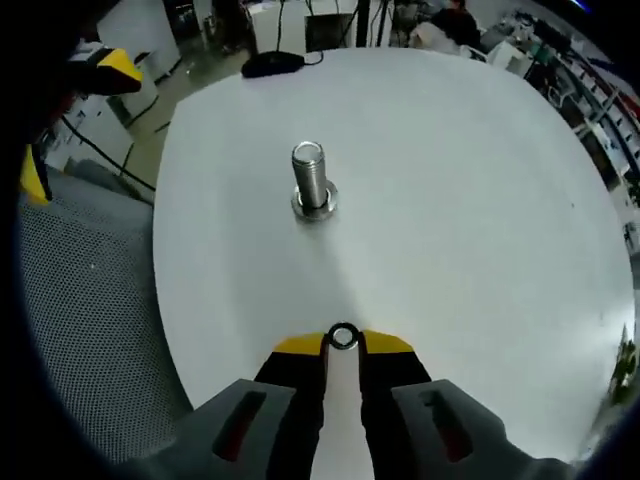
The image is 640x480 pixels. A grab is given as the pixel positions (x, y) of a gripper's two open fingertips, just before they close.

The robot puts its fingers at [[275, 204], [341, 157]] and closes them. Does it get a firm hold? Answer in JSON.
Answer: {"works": true}

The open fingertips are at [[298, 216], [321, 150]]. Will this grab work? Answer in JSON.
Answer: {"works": true}

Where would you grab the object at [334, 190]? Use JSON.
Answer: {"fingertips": [[282, 184], [340, 173]]}

